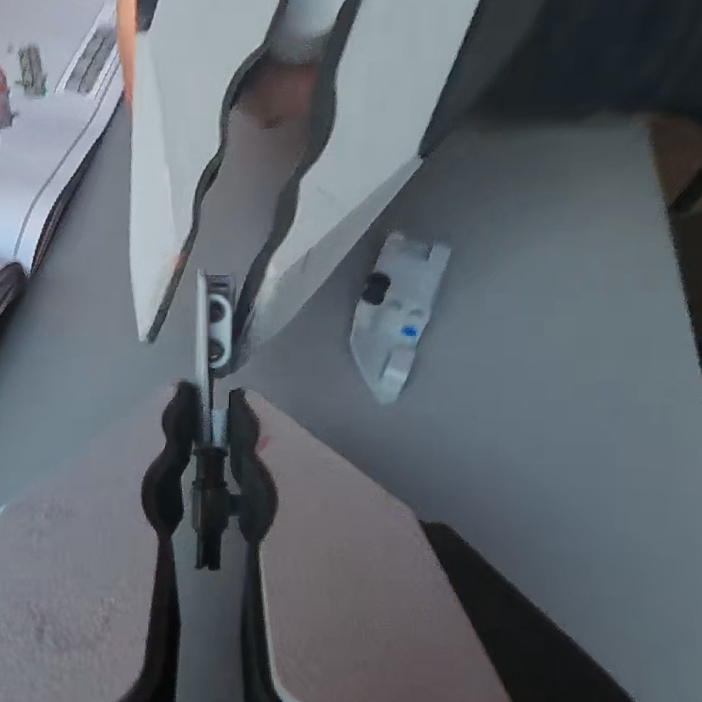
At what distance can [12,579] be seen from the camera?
0.244ft

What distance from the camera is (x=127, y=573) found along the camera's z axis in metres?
0.079

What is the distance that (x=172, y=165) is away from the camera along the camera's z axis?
0.150 metres

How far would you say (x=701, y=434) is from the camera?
0.256m

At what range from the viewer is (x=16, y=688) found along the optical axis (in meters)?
0.061

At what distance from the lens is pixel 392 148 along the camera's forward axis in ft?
0.543
